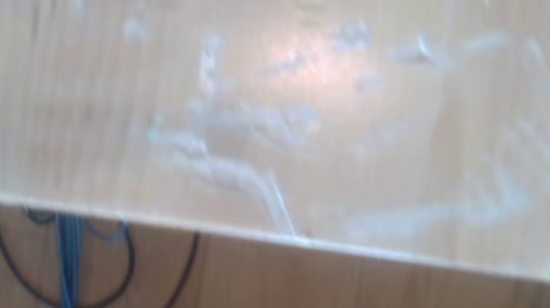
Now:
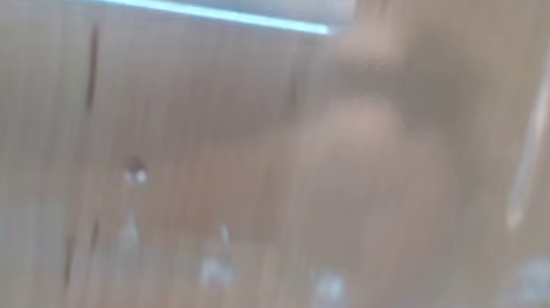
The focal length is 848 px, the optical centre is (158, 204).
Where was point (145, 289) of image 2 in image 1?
[88, 41]
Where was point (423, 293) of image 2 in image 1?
[272, 43]
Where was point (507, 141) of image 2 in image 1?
out of view
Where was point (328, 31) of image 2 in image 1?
out of view
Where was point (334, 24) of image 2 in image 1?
out of view
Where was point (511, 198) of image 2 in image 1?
out of view
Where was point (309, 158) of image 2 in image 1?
out of view
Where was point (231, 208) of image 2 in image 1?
out of view
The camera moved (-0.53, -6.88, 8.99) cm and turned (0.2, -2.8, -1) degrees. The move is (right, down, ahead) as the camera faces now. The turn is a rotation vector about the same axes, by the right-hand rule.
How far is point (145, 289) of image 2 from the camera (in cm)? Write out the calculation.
Same point in image 1: (88, 41)
Lens distortion: small
With the camera's turn undone = (88, 41) rotated by (-0.2, 2.8, 1) degrees = (132, 44)
Parallax in y = 44 - 289 = -245 px
Pixels from centre = 44 - 204 = -160 px
Depth = (focal length × move down - pixels from centre × move ahead) / parallax = (848 × (-6.88) - (-160) × 8.99) / (-245) = (-5834.24 - (-1438.4)) / (-245) = -4395.84 / (-245) = 17.9 cm
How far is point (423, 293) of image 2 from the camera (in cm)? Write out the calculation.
Same point in image 1: (272, 43)
Lens distortion: small
With the camera's turn undone = (272, 43) rotated by (-0.2, 2.8, 1) degrees = (317, 47)
Parallax in y = 47 - 293 = -246 px
Pixels from centre = 47 - 204 = -157 px
Depth = (focal length × move down - pixels from centre × move ahead) / parallax = (848 × (-6.88) - (-157) × 8.99) / (-246) = (-5834.24 - (-1411.43)) / (-246) = -4422.81 / (-246) = 18.0 cm
